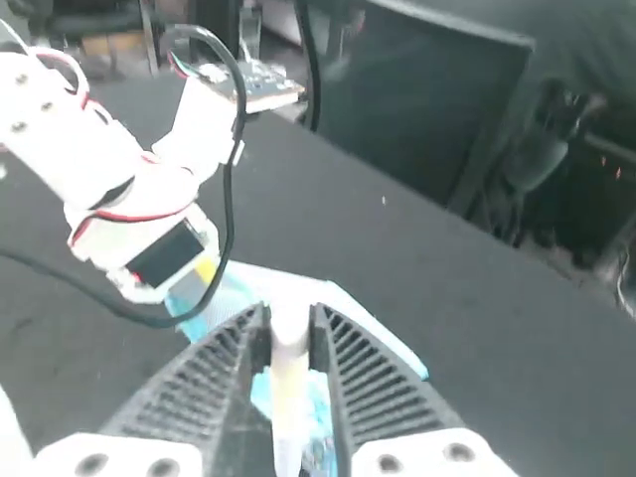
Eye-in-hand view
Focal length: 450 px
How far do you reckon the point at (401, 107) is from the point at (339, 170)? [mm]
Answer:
Around 258mm
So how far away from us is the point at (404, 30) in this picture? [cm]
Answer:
Around 68.3cm
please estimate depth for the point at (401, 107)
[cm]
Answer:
Around 76.9cm
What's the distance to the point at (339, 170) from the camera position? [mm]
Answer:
Around 582mm
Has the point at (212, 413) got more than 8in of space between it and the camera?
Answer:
No
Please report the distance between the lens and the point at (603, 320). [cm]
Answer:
Around 44.9cm
